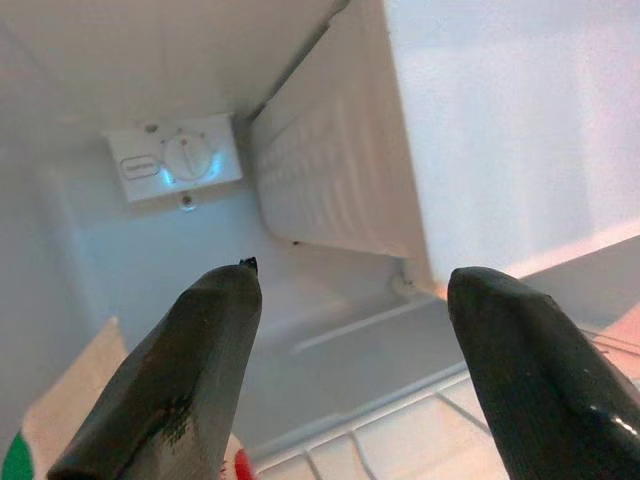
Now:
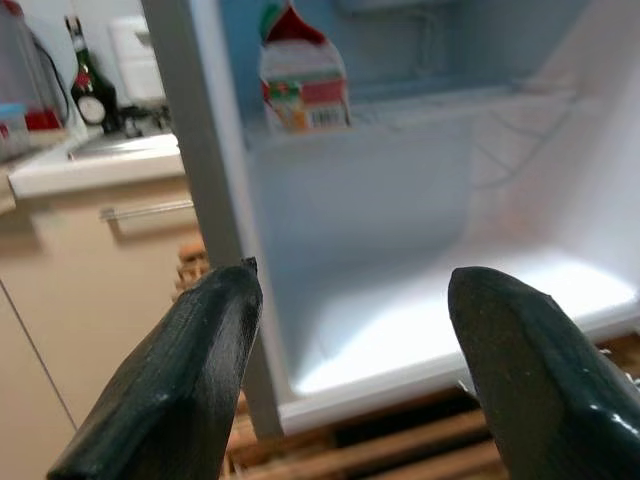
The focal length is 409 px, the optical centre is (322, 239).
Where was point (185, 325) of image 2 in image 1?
on the gripper
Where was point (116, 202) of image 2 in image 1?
out of view
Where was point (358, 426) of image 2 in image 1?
out of view
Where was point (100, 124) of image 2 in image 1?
out of view
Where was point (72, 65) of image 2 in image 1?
out of view
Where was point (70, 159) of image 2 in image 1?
out of view
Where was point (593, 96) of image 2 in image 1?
out of view
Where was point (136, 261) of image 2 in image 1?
out of view
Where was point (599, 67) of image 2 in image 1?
out of view
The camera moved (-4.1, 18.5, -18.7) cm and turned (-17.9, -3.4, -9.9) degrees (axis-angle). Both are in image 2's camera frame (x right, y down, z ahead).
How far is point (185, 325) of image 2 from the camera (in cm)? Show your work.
In image 1: it moves with the camera, so can't triangulate
Depth by eye ≈ 6.8 cm
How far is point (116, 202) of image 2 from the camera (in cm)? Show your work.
In image 1: out of view, so can't triangulate
Depth by eye ≈ 63.1 cm
